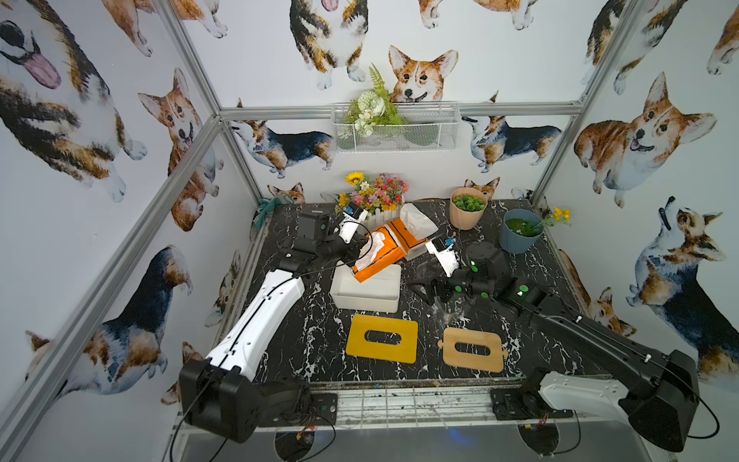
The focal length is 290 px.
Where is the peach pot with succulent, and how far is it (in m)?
(467, 206), 1.039 m
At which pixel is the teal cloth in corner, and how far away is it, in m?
(265, 205), 1.208 m
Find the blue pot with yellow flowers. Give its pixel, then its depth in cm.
(519, 230), 104.9 cm
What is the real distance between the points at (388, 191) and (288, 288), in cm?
61.9
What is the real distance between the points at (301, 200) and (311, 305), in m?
0.508
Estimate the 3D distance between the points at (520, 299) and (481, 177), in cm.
75.7
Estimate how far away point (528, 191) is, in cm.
125.6
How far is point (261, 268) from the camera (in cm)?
103.6
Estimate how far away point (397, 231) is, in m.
1.048
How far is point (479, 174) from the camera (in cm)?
117.4
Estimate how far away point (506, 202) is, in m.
1.251
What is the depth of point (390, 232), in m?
0.792
